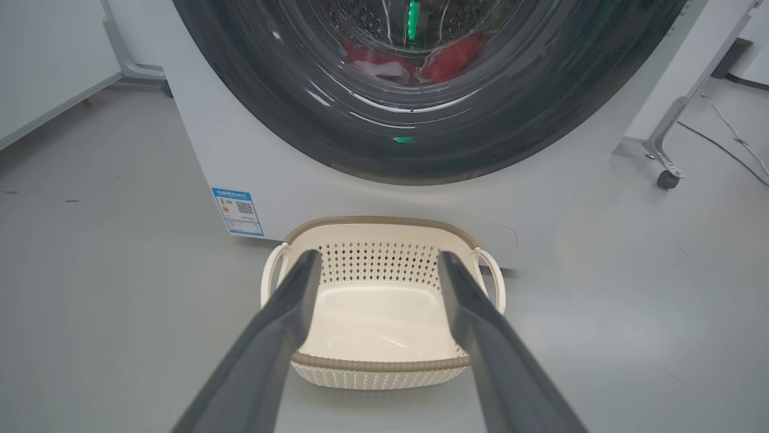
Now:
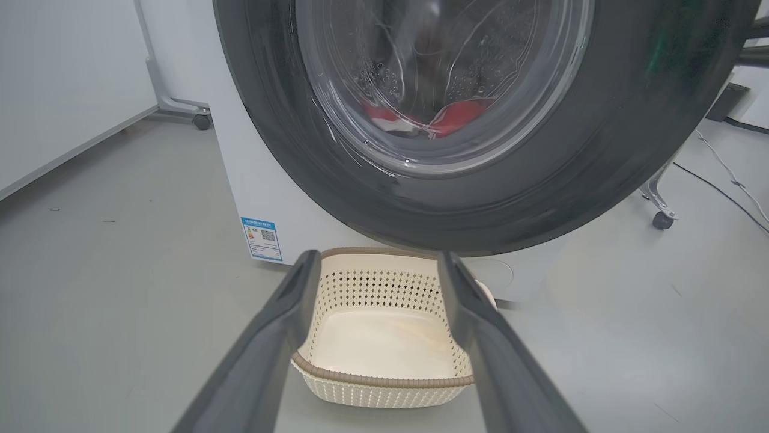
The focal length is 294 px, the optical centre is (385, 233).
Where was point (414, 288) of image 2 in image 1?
[410, 260]
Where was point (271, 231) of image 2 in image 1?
[248, 203]
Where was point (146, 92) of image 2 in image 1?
[106, 57]
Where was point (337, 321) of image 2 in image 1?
[327, 299]
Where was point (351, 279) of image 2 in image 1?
[339, 252]
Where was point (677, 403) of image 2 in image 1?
[687, 369]
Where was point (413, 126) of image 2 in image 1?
[403, 70]
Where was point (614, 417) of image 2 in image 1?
[624, 386]
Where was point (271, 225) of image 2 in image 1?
[247, 195]
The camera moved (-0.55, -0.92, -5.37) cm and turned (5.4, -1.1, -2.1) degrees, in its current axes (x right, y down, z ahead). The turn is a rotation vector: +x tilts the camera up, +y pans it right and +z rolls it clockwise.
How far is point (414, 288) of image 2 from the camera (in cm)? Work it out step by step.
Match in image 1: (410, 260)
Lens distortion: small
Corrected for the turn = (410, 260) rotated by (-5.4, 1.1, 2.1) degrees = (415, 289)
Parallax in x = 415 - 414 = 1 px, too small to triangulate
Depth by eye: about 54.4 cm
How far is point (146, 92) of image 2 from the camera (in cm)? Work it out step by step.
Match in image 1: (106, 57)
Lens distortion: too large to triangulate
Depth by eye: about 94.5 cm
